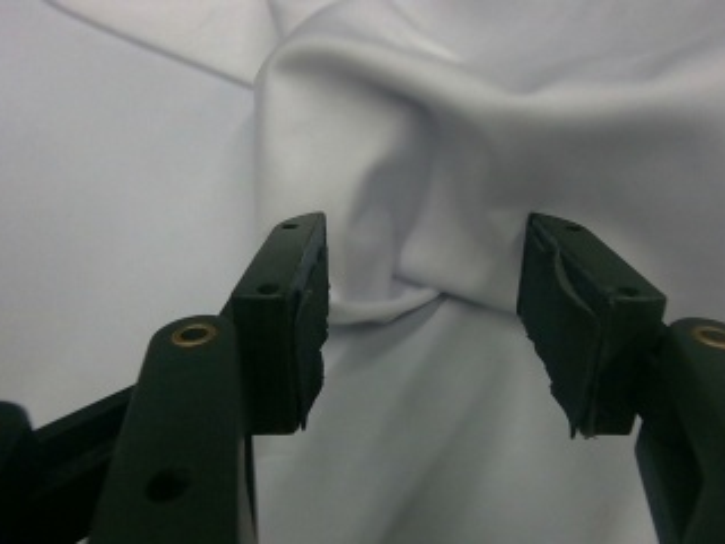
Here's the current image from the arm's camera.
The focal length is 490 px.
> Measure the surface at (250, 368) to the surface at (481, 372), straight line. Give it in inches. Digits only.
2.2
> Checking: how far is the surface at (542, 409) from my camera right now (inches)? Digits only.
4.1
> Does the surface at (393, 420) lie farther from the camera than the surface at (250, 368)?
yes
